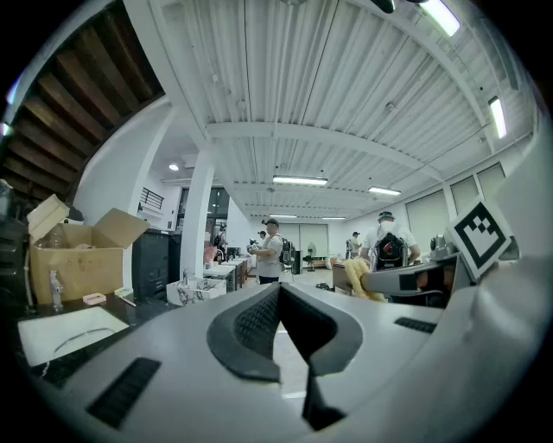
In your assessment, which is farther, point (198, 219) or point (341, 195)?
point (341, 195)

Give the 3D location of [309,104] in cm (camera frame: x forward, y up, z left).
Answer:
(128.6, 144.4, -40.7)

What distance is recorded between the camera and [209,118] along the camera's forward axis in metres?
1.454

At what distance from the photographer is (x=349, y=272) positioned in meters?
0.169

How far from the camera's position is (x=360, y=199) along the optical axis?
144.58 inches

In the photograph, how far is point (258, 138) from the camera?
73.72 inches

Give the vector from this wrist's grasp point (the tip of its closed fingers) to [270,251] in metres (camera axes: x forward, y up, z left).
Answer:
(1.672, -0.382, 0.093)

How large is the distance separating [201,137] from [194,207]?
974 millimetres

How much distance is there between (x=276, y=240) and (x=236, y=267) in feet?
4.389

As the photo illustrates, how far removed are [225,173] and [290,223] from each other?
8.761ft

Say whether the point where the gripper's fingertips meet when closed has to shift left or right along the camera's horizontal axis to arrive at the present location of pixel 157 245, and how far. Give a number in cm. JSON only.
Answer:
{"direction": "left", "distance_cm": 130.0}

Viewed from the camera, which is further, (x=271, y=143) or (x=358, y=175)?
(x=358, y=175)

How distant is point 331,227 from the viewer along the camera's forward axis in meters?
4.301

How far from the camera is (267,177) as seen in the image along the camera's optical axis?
309.9 cm

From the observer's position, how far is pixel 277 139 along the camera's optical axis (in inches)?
74.35

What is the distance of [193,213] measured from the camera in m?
1.546

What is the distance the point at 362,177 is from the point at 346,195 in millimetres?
735

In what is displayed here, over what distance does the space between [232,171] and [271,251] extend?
208.9 cm

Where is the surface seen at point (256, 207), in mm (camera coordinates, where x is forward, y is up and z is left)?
(4338, 432, 701)

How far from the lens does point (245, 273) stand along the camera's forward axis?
3.789 meters

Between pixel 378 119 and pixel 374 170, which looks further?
pixel 374 170

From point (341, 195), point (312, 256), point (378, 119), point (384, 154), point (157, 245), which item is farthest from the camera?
point (312, 256)

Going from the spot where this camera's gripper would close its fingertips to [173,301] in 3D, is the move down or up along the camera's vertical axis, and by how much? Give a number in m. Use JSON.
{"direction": "down", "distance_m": 0.663}

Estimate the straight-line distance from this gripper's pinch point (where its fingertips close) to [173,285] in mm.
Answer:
1371

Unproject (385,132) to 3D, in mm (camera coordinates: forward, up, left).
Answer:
(1459, 1367, -1701)

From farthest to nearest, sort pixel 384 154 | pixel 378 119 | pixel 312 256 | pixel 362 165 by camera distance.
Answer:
pixel 312 256 > pixel 362 165 > pixel 384 154 > pixel 378 119

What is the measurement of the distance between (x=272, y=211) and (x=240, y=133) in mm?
2942
